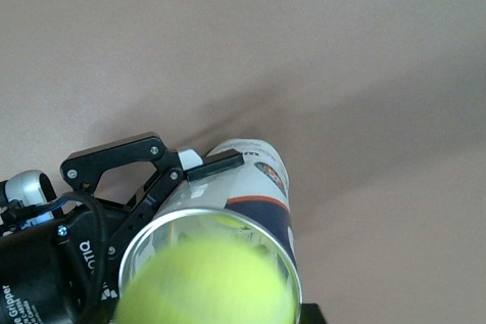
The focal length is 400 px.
Q1. What's the lateral misalignment of the fuzzy yellow-green tennis ball relative to the jaws, in millimeters?
A1. Right 3 millimetres.

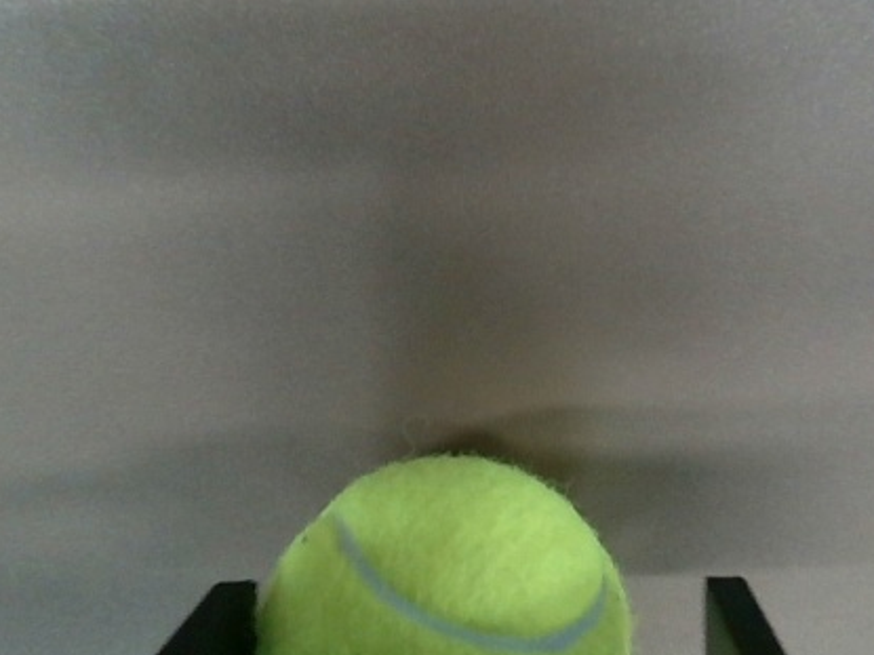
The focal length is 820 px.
Q2. What's the lateral misalignment of the yellow-green ball near (x=445, y=647) relative to the jaws, in millimeters?
A2. Left 4 millimetres.

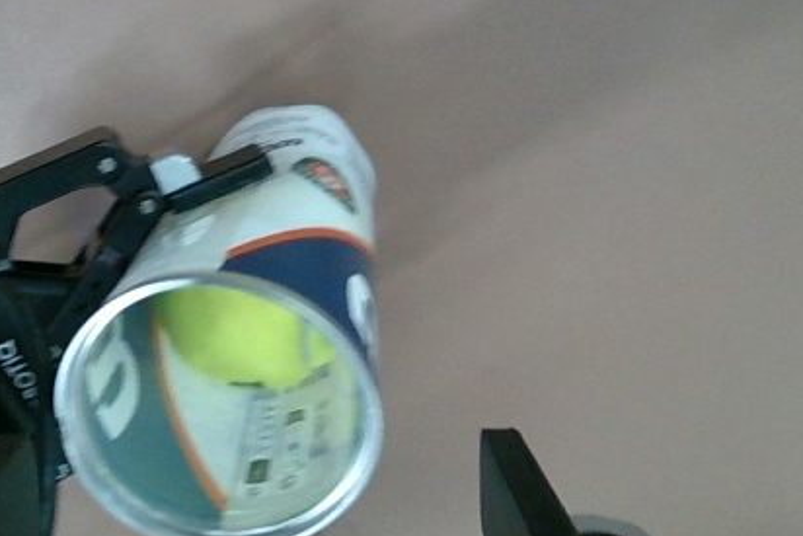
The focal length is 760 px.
Q3. What's the lateral misalignment of the tennis ball near (x=236, y=345) relative to the jaws, in millimeters?
A3. Left 13 millimetres.

